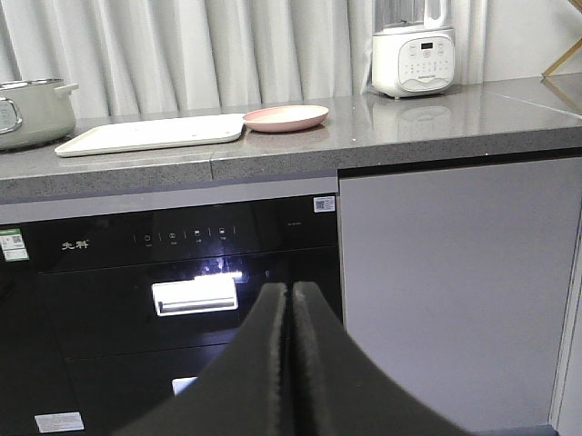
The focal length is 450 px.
Q: Taking the point at [150, 157] as the reference, how far behind it is the point at [382, 36] in depth? A rough figure will do.
A: 0.35 m
Q: Give the depth of the point at [103, 118] relative to the camera. A rough figure will do.
A: 1.37 m
Q: Now determine: the point at [398, 196] or the point at [98, 110], which is farther from the camera?
A: The point at [98, 110]
Q: Work out how far the point at [432, 296] is from the camera's viewpoint. A rough figure will do.
A: 0.93 m
Q: Not the pixel distance, the real one: how far is the point at [150, 157] from the point at [98, 110]? A rough figure will do.
A: 0.67 m
Q: What's the 3D distance the point at [432, 296] to the point at [398, 196]? A rough figure will do.
A: 0.24 m
Q: Please report the distance between the lens and the point at [83, 214]. A rough figure will do.
A: 0.84 m
Q: Estimate the true distance between the point at [83, 214] and the point at [382, 36]. A rough figure will do.
A: 0.86 m
